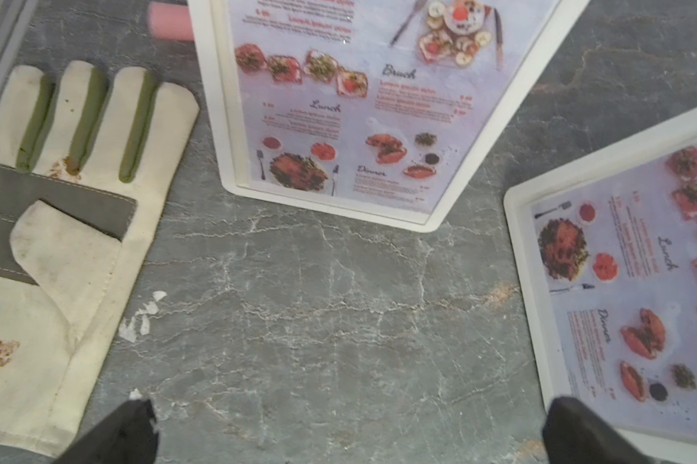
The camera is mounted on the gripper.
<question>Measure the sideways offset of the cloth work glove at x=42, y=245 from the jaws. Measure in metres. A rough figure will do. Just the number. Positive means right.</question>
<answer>-0.21</answer>
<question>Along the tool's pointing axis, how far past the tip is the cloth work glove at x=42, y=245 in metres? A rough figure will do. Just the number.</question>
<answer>0.18</answer>
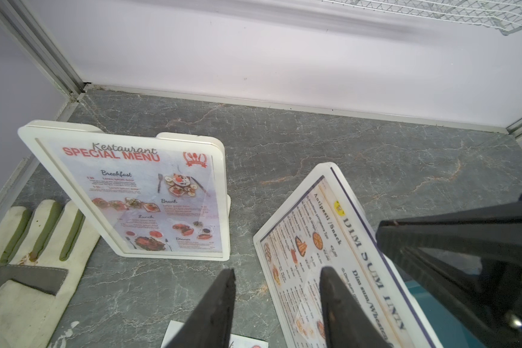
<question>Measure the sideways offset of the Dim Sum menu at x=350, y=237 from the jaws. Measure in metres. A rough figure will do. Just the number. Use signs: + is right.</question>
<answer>0.06</answer>
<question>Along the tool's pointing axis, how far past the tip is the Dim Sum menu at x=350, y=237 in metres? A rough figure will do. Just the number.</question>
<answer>0.06</answer>
